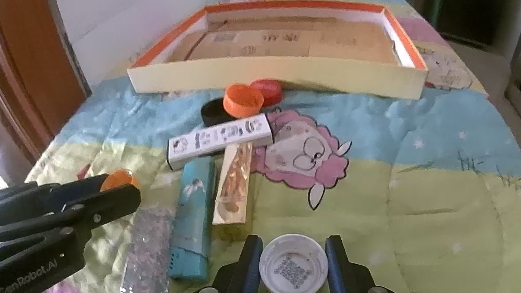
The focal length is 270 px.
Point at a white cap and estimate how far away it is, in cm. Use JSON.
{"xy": [294, 267], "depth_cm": 11.4}
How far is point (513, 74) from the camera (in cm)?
110.0
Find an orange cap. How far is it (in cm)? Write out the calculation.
Location: (244, 100)
Opposite edges: (223, 97), (262, 105)
Size in pixels = √((262 − 223)² + (105 − 97)²) = 40 px
Physical size ≈ 3.0 cm
Distance from the camera = focal length × physical size / size in pixels = 270 × 3.0 / 40 = 20.2 cm
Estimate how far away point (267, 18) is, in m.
0.37
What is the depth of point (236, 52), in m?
0.28
